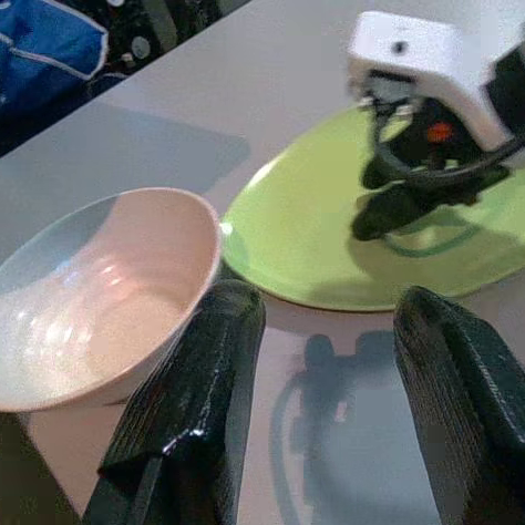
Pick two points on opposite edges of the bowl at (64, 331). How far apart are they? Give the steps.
Real size ≈ 15.1 cm
Edges: (4, 412), (172, 188)
Size in the image = √((172 - 4)² + (412 - 188)²) = 280 px
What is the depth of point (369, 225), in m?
0.275
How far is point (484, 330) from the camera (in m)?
0.073
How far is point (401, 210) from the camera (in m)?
0.261
